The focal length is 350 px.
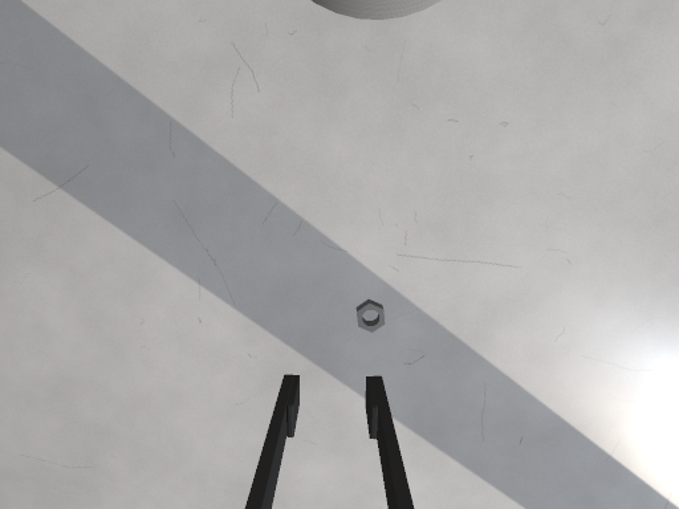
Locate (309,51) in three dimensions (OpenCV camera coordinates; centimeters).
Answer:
(-1.3, -8.7, 14.9)

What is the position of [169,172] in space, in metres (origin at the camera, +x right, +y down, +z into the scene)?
(-0.079, -0.038, 0.160)

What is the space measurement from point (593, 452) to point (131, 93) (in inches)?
11.31

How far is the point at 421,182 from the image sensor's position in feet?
0.52

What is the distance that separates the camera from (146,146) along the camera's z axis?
6.22 inches

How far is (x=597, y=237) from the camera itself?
0.16 metres

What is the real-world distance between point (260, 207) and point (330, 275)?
46mm

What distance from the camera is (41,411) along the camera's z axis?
18.5 cm

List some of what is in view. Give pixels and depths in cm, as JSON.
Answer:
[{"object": "nut", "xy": [370, 324], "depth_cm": 16.7}]

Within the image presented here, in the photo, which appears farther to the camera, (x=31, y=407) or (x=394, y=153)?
(x=31, y=407)

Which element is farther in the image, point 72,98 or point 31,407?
point 31,407

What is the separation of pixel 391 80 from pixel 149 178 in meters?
0.12

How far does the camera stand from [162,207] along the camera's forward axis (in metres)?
0.16

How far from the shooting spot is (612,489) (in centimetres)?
18.6

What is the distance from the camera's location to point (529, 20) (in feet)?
0.48

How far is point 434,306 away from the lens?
0.17 m

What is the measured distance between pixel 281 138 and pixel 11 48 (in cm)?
12.3
